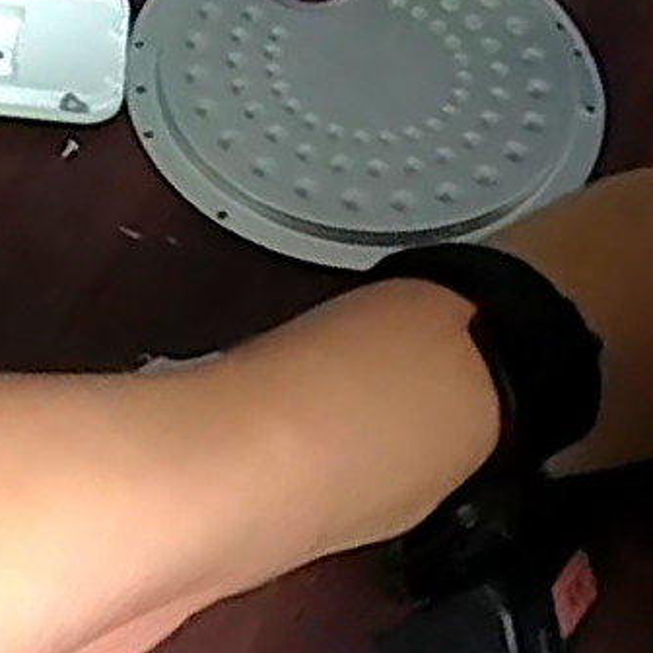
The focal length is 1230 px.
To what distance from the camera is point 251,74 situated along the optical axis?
469 mm

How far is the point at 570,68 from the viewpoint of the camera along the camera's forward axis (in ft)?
1.62

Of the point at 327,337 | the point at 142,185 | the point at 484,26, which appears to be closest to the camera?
the point at 327,337

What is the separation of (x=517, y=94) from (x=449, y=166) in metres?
0.05

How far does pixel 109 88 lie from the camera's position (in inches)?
18.00

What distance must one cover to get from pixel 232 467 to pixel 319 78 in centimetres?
28.4

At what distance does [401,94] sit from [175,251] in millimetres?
109

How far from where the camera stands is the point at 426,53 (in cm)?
48.7

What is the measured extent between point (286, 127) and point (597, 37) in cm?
14.9

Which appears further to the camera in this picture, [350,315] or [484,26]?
[484,26]

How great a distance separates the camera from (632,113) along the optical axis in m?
0.49

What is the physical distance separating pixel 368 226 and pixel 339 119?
49 millimetres

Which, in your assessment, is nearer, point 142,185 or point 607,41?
point 142,185

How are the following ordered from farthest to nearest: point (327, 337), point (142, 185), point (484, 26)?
point (484, 26) > point (142, 185) > point (327, 337)

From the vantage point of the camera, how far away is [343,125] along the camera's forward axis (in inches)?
18.05

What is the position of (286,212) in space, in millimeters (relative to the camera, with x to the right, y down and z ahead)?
(-14, -41, 437)

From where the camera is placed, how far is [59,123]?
1.462ft

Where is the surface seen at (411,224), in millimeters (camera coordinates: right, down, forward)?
(30, -37, 437)

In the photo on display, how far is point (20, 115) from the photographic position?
44.4 cm

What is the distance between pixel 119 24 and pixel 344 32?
0.09 m

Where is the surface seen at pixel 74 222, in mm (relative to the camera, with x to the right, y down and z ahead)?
(-90, -37, 433)

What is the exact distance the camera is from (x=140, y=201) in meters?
0.44

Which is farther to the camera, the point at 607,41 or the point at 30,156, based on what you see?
the point at 607,41
